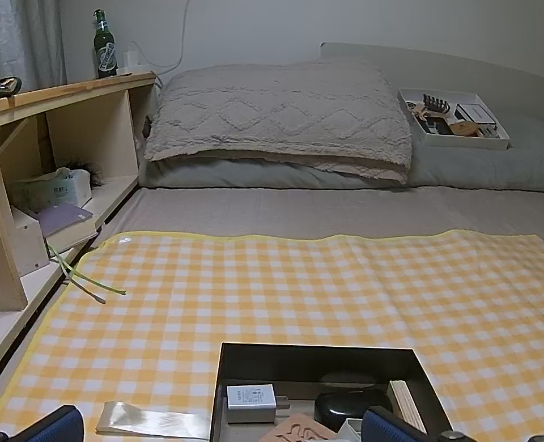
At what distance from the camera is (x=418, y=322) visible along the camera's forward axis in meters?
0.58

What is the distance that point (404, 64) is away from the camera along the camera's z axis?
1.40m

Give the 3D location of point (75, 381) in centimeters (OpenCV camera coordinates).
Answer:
(-21.9, 17.3, 40.8)

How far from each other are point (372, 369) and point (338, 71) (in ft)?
3.38

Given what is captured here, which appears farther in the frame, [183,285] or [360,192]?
[360,192]

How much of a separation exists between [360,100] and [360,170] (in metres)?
0.20

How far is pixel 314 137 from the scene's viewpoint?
3.644 ft

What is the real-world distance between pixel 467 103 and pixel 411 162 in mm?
410

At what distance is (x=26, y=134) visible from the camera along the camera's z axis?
98.2cm

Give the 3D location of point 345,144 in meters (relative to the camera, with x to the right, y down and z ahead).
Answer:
(0.198, -0.209, 1.111)

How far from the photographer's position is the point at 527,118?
135.7 centimetres

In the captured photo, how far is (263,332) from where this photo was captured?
0.54 m

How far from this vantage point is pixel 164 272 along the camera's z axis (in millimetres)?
676

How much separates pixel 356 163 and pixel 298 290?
0.59 metres

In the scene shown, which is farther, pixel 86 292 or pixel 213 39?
pixel 213 39

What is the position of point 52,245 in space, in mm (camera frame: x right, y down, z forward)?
(-375, 30, 660)

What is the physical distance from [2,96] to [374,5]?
1.29 m

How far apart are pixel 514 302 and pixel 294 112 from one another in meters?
0.73

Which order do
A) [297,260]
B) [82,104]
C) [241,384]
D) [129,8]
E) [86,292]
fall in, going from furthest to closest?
[129,8] → [82,104] → [297,260] → [86,292] → [241,384]

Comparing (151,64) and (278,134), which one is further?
(151,64)

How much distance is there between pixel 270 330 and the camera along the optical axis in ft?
1.79

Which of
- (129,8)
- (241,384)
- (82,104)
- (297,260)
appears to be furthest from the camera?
(129,8)

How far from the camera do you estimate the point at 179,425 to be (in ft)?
1.20
